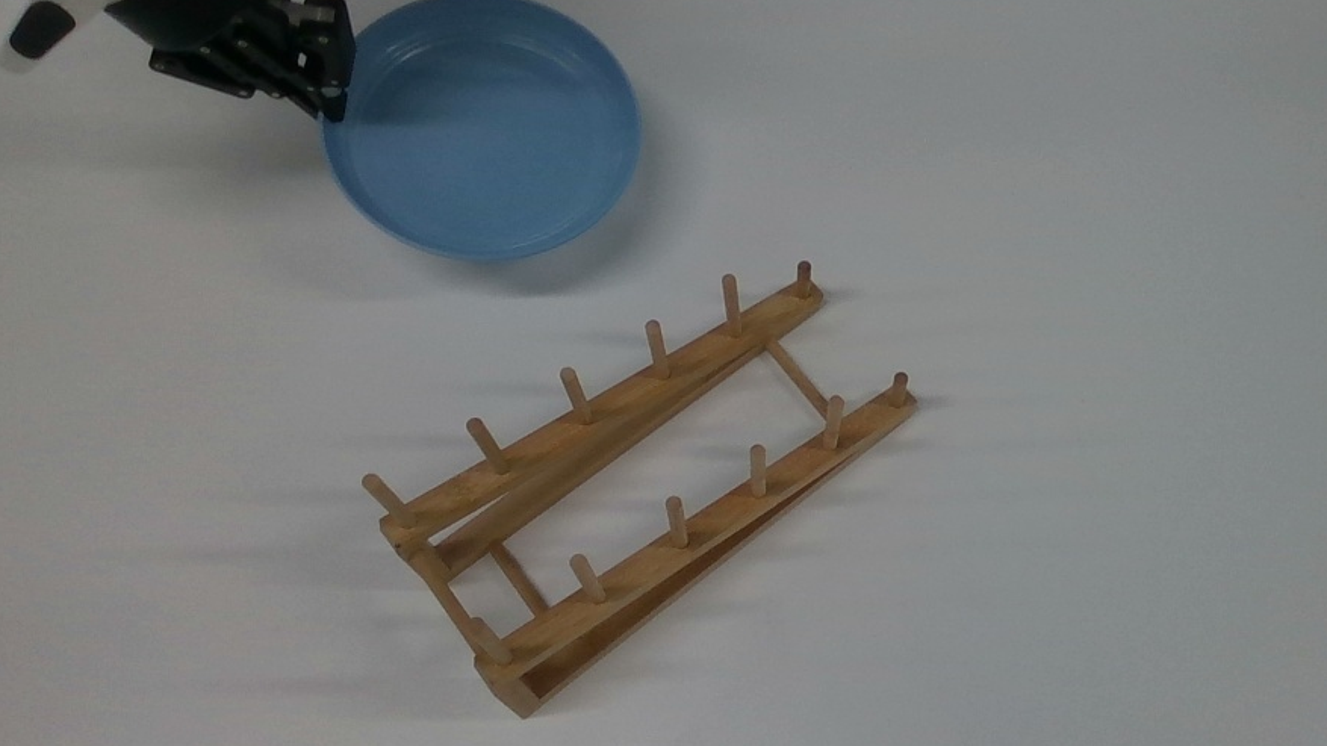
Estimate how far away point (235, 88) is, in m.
0.823
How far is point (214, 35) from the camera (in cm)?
73.0
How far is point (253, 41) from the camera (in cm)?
76.4
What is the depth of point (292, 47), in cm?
80.0
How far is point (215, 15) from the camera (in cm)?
72.4
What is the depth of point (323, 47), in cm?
77.7
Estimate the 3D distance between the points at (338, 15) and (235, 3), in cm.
5.7
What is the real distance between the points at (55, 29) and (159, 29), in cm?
5.4
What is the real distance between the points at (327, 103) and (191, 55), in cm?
8.0
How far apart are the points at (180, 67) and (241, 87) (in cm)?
3.5
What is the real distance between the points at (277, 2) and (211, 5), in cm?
4.5
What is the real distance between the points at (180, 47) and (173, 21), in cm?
2.4
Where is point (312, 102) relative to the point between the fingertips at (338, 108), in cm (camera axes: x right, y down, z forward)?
-0.9, -0.1, -1.8
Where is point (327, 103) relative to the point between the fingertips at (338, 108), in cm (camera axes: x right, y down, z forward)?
0.3, 0.1, -2.6
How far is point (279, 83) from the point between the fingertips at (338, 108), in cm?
5.1
